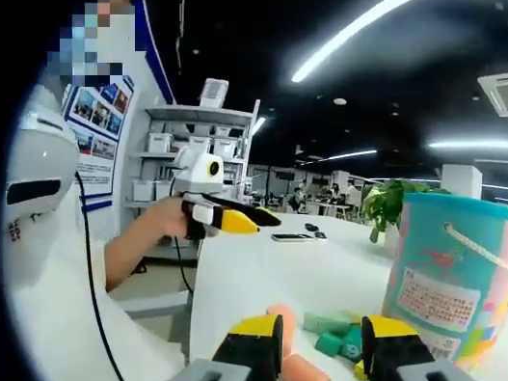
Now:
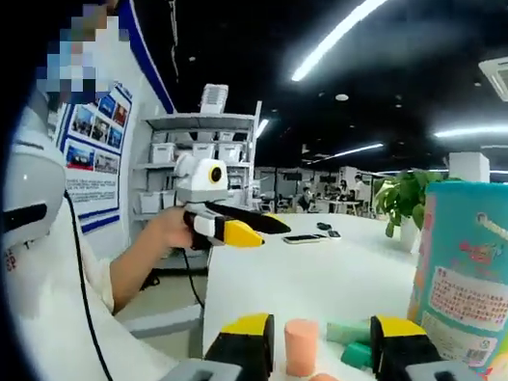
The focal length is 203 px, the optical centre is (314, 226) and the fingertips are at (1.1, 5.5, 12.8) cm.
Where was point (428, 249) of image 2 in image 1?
[401, 253]
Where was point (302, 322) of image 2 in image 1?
[282, 312]
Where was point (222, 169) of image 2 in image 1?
[219, 164]
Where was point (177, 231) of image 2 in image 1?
[174, 220]
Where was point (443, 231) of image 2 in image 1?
[414, 237]
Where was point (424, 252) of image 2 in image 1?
[398, 256]
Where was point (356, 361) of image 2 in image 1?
[329, 349]
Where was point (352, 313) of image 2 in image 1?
[329, 308]
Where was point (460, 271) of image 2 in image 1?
[425, 273]
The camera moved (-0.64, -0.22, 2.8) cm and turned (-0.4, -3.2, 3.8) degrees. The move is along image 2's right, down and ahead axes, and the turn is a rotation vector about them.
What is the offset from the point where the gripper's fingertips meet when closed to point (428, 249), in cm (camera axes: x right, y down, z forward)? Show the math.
Match in image 1: (401, 253)
Lens distortion: too large to triangulate
Depth by eye ~ 20.5 cm
Right of the camera ~ 13.0 cm
Down from the camera ~ 2.7 cm
From the fingertips = (right, down, depth) - fingertips = (13.0, 2.7, 20.5) - (1.1, 5.5, 12.8) = (11.9, -2.8, 7.7) cm
Between the fingers? no
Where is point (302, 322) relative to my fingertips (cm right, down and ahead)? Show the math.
Match in image 1: (282, 312)
Lens distortion: too large to triangulate
Depth by eye ~ 17.6 cm
Right of the camera ~ -1.2 cm
Down from the camera ~ 9.2 cm
From the fingertips = (right, down, depth) - fingertips = (-1.2, 9.2, 17.6) - (1.1, 5.5, 12.8) = (-2.3, 3.7, 4.8) cm
Between the fingers? no
